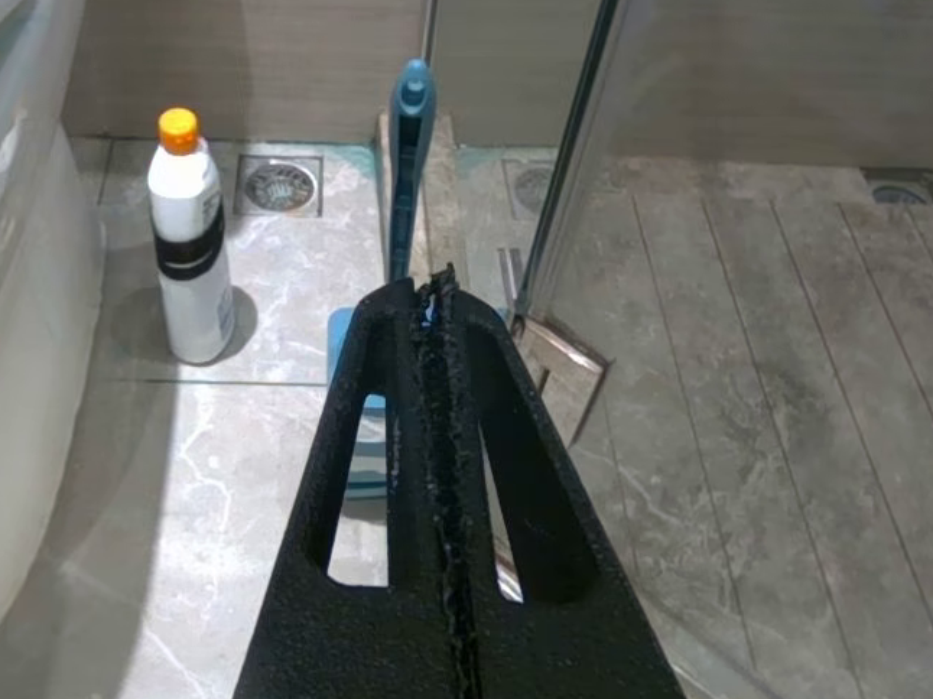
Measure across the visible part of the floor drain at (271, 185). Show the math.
Real span ≈ 8.1 cm
Edge pixels: (239, 184), (319, 187)
Span in the image = √((319 − 239)² + (187 − 184)²) = 80 px
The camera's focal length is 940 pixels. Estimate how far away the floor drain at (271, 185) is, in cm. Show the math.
Distance = focal length × real span ÷ span in the image = 940 × 8.1 ÷ 80 = 95.2 cm
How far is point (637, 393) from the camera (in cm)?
49.4
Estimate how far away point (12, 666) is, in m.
0.674
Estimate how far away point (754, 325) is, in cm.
42.5
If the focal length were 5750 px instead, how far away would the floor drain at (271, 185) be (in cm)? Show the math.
Distance = focal length × real span ÷ span in the image = 5750 × 8.1 ÷ 80 = 582.2 cm
